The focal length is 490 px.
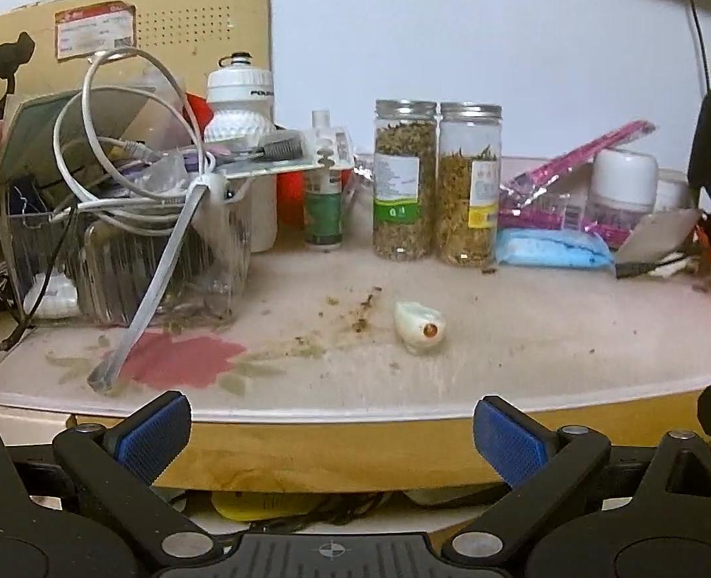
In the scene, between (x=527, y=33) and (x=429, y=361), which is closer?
(x=429, y=361)

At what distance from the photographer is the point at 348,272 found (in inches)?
16.55

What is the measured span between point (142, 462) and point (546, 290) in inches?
13.77

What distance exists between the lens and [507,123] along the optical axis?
0.582 m

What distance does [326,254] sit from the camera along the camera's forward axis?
1.540ft

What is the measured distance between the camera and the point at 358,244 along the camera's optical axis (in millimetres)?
502

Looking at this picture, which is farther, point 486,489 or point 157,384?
point 486,489

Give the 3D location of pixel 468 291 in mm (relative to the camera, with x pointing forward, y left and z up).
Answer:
(382, -89, -2)

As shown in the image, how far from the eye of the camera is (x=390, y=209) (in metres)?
0.438

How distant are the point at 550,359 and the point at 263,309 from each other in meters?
0.196

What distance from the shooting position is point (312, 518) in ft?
1.141

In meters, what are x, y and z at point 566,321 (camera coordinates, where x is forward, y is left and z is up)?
(0.327, -0.150, -0.023)

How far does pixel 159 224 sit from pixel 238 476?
16.4cm

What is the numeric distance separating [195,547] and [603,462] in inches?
2.99

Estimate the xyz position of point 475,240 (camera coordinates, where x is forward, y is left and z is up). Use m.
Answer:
(0.429, -0.108, 0.043)

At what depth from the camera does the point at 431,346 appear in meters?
0.274

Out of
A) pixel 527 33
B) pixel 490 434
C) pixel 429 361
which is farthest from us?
pixel 527 33

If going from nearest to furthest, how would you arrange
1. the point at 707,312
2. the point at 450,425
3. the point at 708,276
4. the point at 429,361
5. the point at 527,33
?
the point at 450,425 → the point at 429,361 → the point at 707,312 → the point at 708,276 → the point at 527,33

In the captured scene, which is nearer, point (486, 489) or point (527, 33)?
point (486, 489)

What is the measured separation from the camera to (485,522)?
0.218 ft

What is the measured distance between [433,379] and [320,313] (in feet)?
0.358

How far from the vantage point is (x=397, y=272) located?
42.2cm

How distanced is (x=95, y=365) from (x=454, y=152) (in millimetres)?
330
